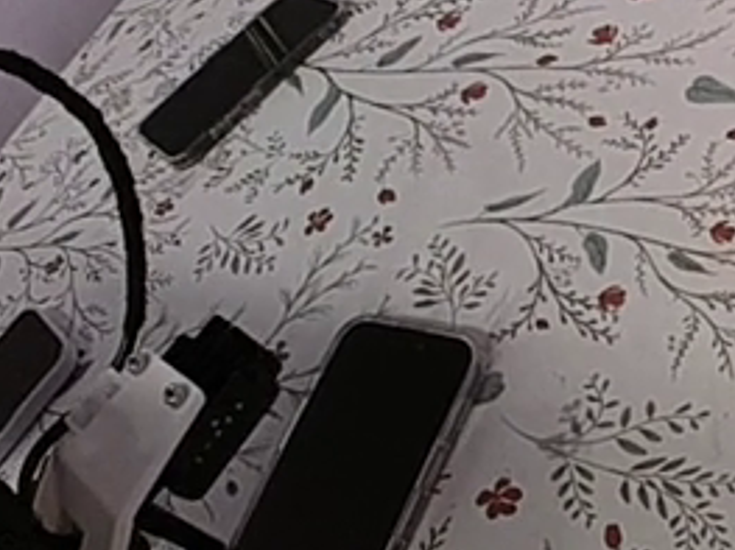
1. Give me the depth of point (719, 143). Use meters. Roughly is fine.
Approximately 0.39 meters.
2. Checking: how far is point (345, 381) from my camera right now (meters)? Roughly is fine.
Roughly 0.41 meters from the viewpoint.
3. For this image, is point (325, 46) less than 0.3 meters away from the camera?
No
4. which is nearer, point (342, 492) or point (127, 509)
I'd say point (127, 509).
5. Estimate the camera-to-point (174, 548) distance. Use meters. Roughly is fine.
Approximately 0.41 meters.
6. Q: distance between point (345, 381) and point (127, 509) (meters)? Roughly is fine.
It's about 0.16 meters.
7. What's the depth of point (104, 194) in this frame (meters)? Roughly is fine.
Around 0.62 meters.
